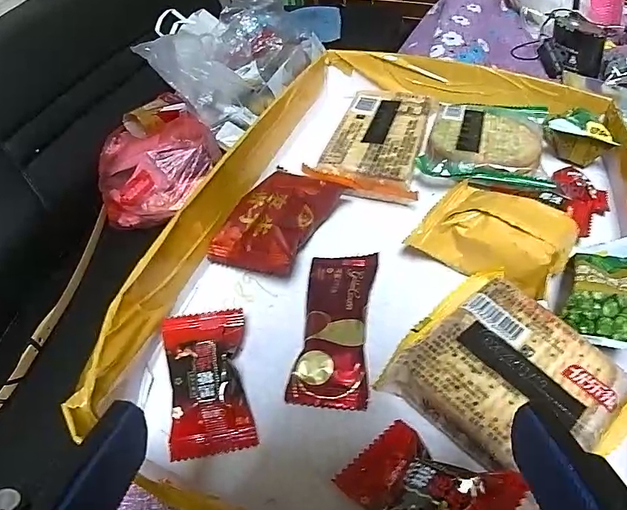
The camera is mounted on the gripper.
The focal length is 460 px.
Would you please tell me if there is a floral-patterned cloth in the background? Yes, a purple one.
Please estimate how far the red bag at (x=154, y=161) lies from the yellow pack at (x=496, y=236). Around 69.0cm
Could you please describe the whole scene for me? A shallow box with a white inside and yellow edges holds a scattering of individually wrapped snacks in red, yellow, green and clear packaging. Plastic bags sit on a black seat to the left, and a purple floral cloth with other items is visible in the background. Two dark gripper tips show at the bottom of the view.
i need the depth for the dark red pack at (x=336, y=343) Around 18.6cm
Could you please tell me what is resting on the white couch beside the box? The couch is actually black; plastic bags rest on it.
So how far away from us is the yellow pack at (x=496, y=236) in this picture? Around 19.9cm
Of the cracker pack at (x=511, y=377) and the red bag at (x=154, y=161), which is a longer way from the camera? The red bag
